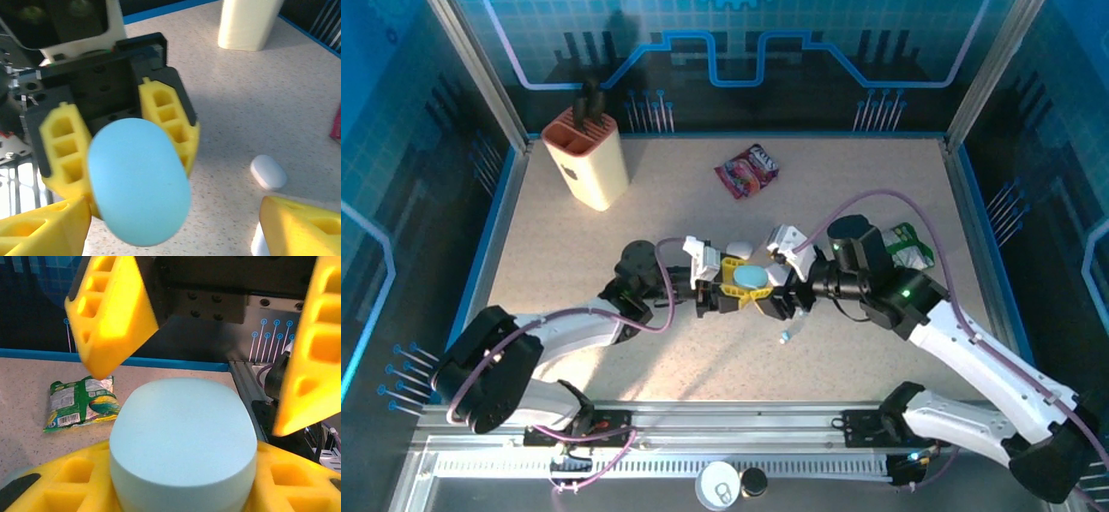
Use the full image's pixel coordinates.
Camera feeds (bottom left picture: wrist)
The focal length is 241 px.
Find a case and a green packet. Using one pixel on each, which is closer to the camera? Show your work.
Case: at (183, 444), depth ≈ 5.8 cm
Green packet: at (81, 404), depth ≈ 43.9 cm
Comparison: 5.8 < 43.9
Closer to the camera: case
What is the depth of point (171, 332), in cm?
68.5
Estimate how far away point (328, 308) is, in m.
0.08
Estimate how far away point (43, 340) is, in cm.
70.6
